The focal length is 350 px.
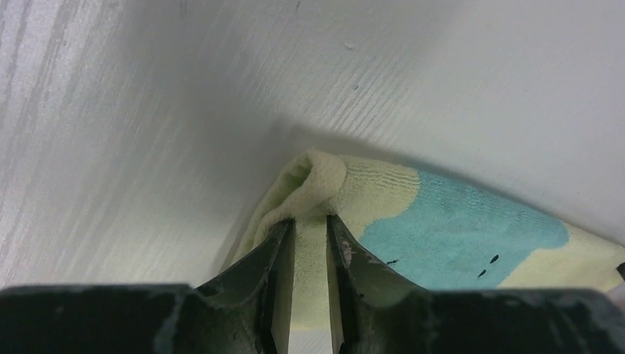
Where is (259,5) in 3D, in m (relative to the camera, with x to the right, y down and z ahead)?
(-0.015, -0.047, 0.094)

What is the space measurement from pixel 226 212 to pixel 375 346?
95 millimetres

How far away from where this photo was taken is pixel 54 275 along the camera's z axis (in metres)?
0.122

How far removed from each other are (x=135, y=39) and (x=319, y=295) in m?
0.140

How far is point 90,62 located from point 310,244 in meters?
0.105

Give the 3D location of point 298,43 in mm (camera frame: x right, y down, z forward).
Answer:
(-4, -41, 105)

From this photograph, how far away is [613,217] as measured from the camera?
0.968 ft

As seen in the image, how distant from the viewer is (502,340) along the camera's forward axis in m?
0.030

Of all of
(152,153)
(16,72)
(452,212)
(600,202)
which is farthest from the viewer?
(600,202)

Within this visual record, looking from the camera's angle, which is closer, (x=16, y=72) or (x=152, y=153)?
(x=16, y=72)

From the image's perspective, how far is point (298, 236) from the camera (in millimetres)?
148

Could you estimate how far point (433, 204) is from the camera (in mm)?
167

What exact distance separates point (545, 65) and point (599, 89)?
0.052m

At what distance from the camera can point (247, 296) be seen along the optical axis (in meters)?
0.065

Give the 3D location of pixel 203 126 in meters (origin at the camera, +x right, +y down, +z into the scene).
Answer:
(-0.035, -0.016, 0.109)

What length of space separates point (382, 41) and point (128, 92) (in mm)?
80

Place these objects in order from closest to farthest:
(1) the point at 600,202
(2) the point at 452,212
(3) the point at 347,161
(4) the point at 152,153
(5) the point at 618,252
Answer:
(4) the point at 152,153 < (3) the point at 347,161 < (2) the point at 452,212 < (1) the point at 600,202 < (5) the point at 618,252

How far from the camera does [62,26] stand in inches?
3.20

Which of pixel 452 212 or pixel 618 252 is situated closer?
pixel 452 212

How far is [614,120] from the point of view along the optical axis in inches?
7.87

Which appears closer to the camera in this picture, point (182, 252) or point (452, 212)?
point (182, 252)

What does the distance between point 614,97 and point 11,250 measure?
28.1cm

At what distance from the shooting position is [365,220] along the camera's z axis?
159 millimetres
